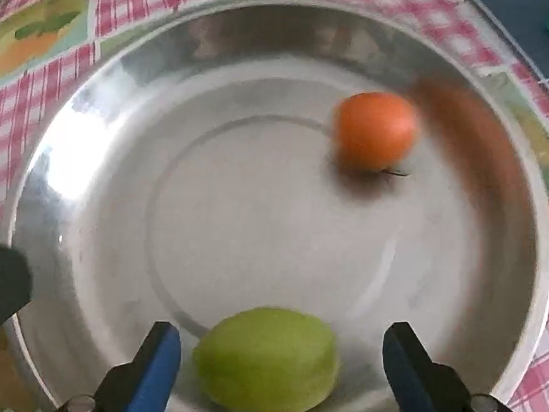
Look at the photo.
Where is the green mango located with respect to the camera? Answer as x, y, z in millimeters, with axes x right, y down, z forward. (-4, 42, 117)
